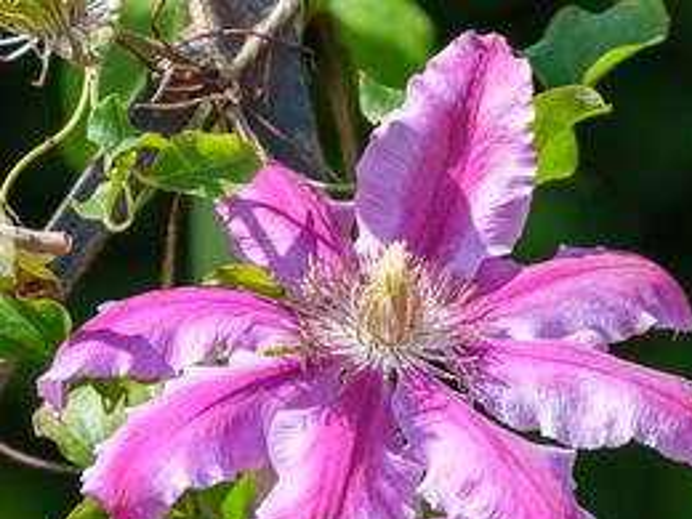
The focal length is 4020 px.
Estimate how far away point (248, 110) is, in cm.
96.4
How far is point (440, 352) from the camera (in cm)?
93.2
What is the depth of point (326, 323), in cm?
92.4
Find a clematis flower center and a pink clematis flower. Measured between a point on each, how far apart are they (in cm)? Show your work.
Clematis flower center: at (387, 312), depth ≈ 92.2 cm
Pink clematis flower: at (400, 347), depth ≈ 92.9 cm
Offset in the image plane ≈ 0.8 cm
Depth offset = 92.9 - 92.2 = 0.7 cm
Straight-line distance = √(offset in the image plane² + depth offset²) = √(0.8² + 0.7²) = 1.1 cm
